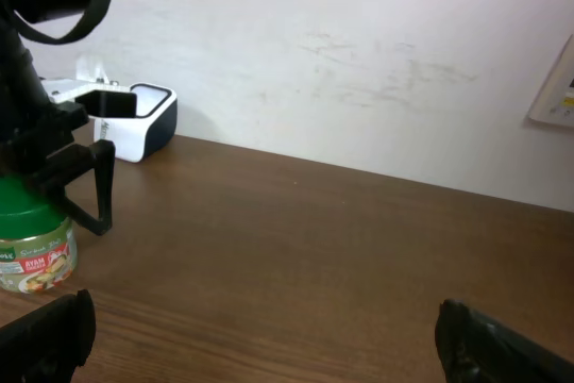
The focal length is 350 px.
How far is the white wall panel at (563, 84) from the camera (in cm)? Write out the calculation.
Physical size ≈ 11.9 cm
Opposite edges: (563, 47), (563, 126)
Size in the image = 126 − 47 = 79 px
Depth = focal length × physical size / size in the image = 350 × 11.9 / 79 = 52.7 cm
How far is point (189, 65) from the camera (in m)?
0.587
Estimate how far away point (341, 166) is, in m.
0.629
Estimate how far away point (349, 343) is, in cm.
29.8
